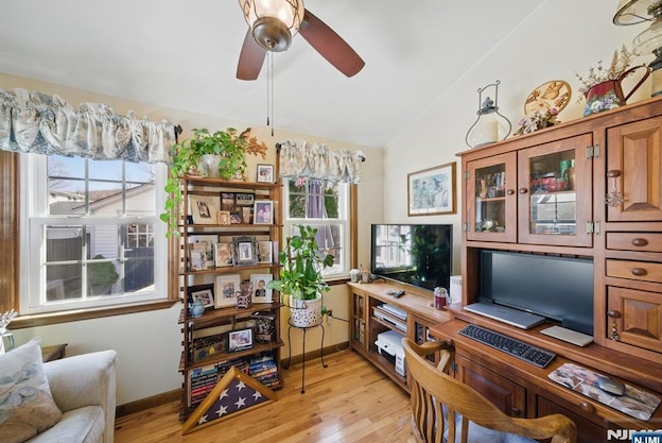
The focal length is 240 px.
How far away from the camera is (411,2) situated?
4.77 feet

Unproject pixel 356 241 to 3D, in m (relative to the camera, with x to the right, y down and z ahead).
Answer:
(0.30, 0.23, 2.77)

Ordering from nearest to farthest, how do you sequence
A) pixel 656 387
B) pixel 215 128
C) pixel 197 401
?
1. pixel 656 387
2. pixel 197 401
3. pixel 215 128

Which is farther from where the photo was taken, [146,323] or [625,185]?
[146,323]

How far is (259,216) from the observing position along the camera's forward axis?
2.13m

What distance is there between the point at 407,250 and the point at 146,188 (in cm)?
229

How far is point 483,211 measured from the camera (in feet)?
5.13

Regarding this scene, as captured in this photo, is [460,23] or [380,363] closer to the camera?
[460,23]

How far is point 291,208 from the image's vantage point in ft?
8.31

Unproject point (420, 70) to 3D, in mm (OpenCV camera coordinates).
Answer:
(718, -1207, 1931)

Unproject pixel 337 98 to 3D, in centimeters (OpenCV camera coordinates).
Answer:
(6, -109, 213)

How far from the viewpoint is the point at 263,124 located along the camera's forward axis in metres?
2.29

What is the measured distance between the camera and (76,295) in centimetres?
176

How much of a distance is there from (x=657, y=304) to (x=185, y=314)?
2488 mm

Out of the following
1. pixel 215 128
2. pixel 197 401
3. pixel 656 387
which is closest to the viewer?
pixel 656 387

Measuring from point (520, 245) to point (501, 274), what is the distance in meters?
0.28

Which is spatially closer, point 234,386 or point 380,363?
point 234,386

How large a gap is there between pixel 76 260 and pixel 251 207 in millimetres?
1279

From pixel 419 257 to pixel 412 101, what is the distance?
4.77 feet

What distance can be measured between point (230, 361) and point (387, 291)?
1.50 metres

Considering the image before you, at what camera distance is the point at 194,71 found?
5.64ft

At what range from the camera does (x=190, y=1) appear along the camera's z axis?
1.33 m

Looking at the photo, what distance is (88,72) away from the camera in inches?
63.4
